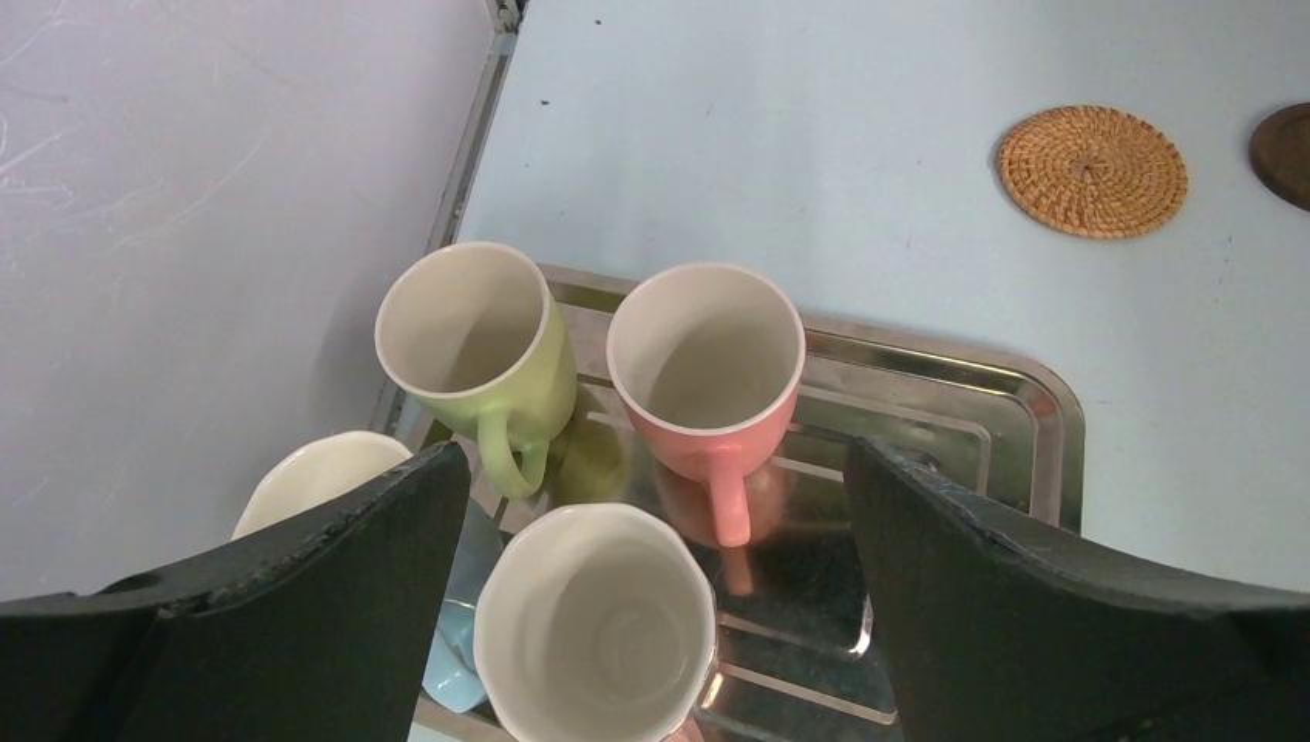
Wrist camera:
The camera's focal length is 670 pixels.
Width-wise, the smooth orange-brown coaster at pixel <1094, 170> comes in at four inches.
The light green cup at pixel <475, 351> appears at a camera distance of fourteen inches.
